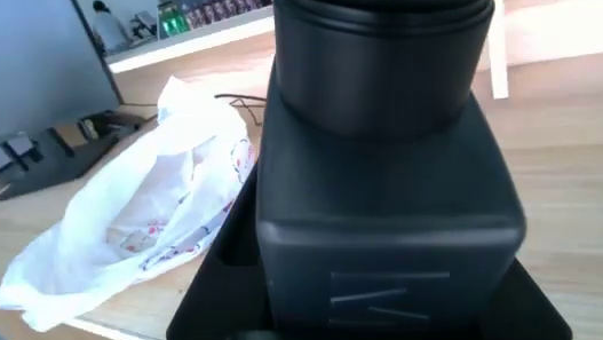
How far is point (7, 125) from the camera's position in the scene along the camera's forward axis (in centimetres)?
79.8

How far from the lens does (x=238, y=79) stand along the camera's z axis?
75.2 cm

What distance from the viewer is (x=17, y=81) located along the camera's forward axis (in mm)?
746

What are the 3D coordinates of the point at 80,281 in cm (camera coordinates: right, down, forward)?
(-23.0, 11.6, 40.2)

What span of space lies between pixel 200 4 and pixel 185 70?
5.519ft

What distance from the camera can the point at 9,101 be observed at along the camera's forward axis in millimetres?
765

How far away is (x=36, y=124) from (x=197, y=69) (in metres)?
0.358

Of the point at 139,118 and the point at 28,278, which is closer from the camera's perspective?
the point at 28,278

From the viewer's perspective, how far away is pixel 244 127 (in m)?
0.524

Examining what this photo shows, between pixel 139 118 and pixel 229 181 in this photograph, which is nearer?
pixel 229 181

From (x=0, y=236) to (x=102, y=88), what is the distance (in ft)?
1.064

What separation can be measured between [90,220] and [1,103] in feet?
1.549

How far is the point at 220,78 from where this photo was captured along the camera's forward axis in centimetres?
76.8

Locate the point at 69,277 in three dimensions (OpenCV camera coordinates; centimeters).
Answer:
(-24.5, 11.4, 40.7)

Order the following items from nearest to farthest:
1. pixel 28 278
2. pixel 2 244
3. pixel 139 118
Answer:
pixel 28 278, pixel 2 244, pixel 139 118

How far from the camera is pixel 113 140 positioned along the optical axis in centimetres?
94.4

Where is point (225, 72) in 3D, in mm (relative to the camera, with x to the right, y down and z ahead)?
(-149, -194, 752)

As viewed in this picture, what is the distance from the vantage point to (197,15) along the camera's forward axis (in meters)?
2.243

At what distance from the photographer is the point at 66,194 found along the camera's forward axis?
0.767 meters

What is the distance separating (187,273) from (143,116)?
675 mm

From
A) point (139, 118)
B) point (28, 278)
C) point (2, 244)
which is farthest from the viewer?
point (139, 118)

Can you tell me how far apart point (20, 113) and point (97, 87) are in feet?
0.555
